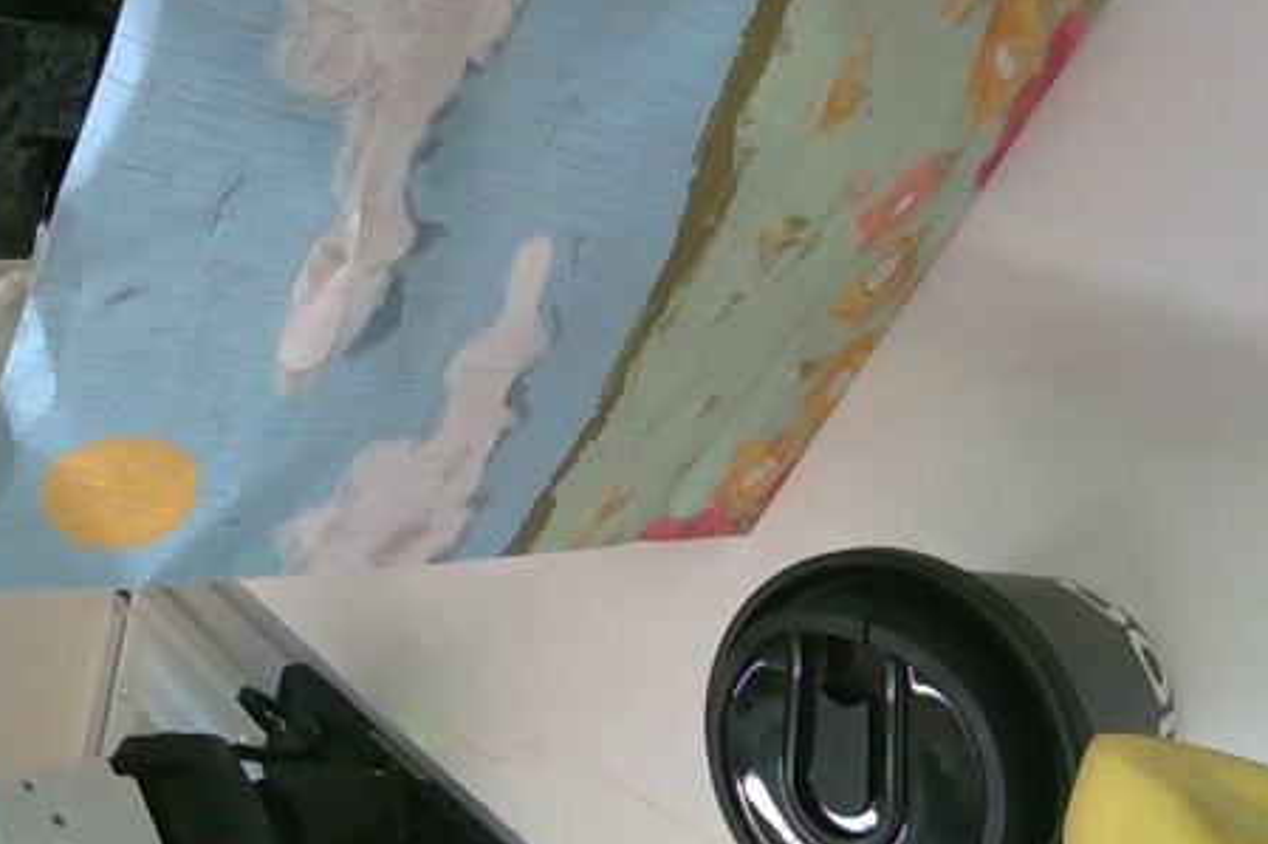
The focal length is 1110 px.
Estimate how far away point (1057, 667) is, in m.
0.219
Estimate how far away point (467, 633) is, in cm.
50.4
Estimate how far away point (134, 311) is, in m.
0.187
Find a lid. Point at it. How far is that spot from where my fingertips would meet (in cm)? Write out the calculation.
Where the fingertips would meet: pixel (521, 791), depth ≈ 9.4 cm
Lid: pixel (879, 721), depth ≈ 22.7 cm
Ahead = object depth - fingertip depth = 22.7 - 9.4 = 13.3 cm
Right of the fingertips ≈ 7.5 cm
Down from the fingertips ≈ 3.3 cm
Total distance = √(ahead² + right² + down²) = √(13.3² + 7.5² + 3.3²) = 15.6 cm
